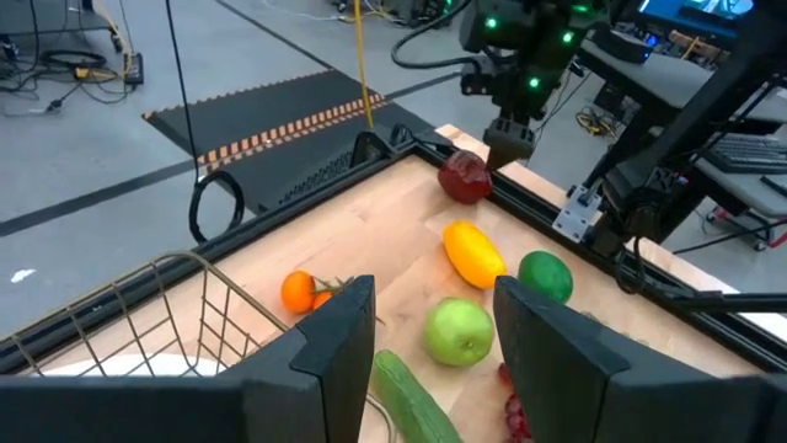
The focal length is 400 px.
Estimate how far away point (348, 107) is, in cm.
261.3
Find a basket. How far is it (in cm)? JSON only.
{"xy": [189, 334], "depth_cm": 38.5}
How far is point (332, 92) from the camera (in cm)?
270.7
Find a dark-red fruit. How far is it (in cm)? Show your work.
Location: (462, 174)
Endpoints: (448, 159), (485, 196)
Size in pixels = sqrt((485 - 448)^2 + (196 - 159)^2) = 52 px
Actual size ≈ 8.8 cm
Distance from the camera = focal length * actual size / size in pixels = 400 * 8.8 / 52 = 67.7 cm
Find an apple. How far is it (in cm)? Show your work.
Location: (460, 325)
Endpoints: (454, 364), (464, 300)
Size in pixels = sqrt((464 - 454)^2 + (364 - 300)^2) = 65 px
Actual size ≈ 6.7 cm
Distance from the camera = focal length * actual size / size in pixels = 400 * 6.7 / 65 = 41.2 cm
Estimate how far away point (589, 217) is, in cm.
70.8
